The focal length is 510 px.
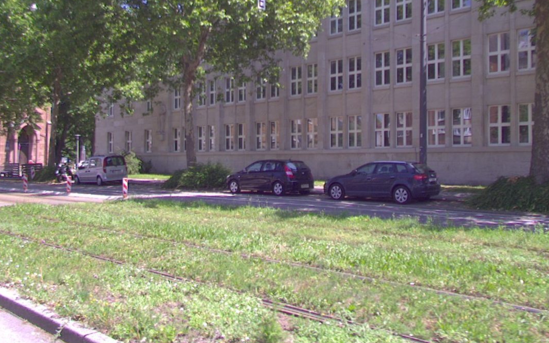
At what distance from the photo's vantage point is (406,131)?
3322 centimetres

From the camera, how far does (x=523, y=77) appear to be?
24102 mm

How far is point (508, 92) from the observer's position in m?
24.6

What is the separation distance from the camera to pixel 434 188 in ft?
55.4

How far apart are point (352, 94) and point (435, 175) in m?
14.4

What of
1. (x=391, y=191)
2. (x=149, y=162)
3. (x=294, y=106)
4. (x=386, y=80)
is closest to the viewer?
(x=391, y=191)

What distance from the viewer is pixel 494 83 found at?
25.1 meters

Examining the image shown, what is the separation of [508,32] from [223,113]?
830 inches

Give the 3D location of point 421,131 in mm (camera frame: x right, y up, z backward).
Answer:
(7989, 2101, -27631)

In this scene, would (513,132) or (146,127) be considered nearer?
(513,132)

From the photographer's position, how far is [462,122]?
86.6ft

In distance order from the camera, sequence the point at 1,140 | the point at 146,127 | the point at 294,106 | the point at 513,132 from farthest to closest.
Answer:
the point at 1,140 > the point at 146,127 > the point at 294,106 > the point at 513,132

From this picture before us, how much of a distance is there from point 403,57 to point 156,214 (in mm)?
22911

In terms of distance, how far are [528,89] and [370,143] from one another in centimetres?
894

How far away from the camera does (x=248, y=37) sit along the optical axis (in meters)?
26.4

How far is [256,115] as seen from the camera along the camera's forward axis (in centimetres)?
3643

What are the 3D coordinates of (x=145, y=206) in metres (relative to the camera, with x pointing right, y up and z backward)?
(-3.22, -0.85, -12.91)

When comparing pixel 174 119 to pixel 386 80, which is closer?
pixel 386 80

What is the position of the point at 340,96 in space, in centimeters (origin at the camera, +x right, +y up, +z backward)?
(407, 450, -3142)

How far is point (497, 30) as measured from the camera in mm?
24999

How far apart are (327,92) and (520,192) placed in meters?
18.6

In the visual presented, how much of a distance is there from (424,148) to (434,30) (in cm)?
615

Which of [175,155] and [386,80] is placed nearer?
[386,80]
